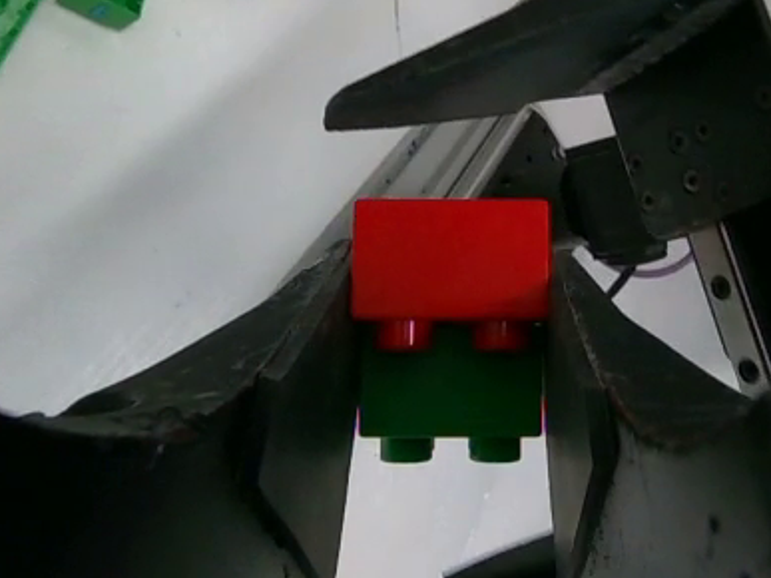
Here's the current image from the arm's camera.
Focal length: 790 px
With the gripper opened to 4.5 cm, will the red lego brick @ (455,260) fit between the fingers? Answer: yes
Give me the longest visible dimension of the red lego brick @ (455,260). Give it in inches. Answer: 1.2 in
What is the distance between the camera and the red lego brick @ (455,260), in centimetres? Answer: 12.6 cm
